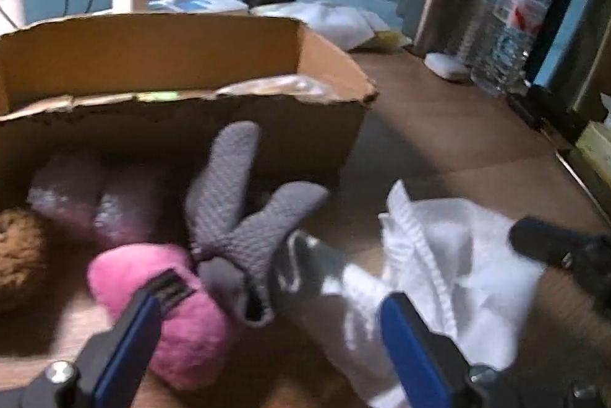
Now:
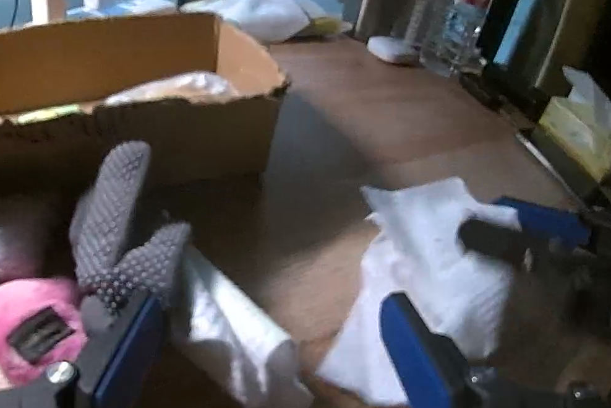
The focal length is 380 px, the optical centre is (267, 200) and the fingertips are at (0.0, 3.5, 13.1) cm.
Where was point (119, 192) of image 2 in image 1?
[234, 167]
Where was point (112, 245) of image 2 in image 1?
[229, 212]
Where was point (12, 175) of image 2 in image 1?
[127, 148]
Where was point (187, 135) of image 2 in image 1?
[289, 128]
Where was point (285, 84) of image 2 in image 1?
[375, 93]
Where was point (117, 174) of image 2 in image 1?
[231, 152]
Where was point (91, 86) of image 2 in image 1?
[188, 76]
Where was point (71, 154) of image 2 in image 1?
[186, 134]
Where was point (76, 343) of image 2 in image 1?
[198, 302]
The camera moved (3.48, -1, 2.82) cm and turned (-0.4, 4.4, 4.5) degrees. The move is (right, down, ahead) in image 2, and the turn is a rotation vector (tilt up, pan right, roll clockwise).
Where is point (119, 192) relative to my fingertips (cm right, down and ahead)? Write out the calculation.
Match in image 1: (234, 167)
Lens distortion: too large to triangulate
Estimated depth ≈ 14.7 cm
Right of the camera ≈ -6.0 cm
Down from the camera ≈ -0.3 cm
Offset = (right, down, depth) − fingertips = (-6.0, -0.3, 14.7) − (0.0, 3.5, 13.1) = (-6.0, -3.8, 1.6) cm
Between the fingers? no
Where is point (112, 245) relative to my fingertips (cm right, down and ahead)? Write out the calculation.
Match in image 1: (229, 212)
Lens distortion: too large to triangulate
Estimated depth ≈ 13.6 cm
Right of the camera ≈ -5.9 cm
Down from the camera ≈ 1.7 cm
Offset = (right, down, depth) − fingertips = (-5.9, 1.7, 13.6) − (0.0, 3.5, 13.1) = (-5.9, -1.8, 0.5) cm
Between the fingers? no
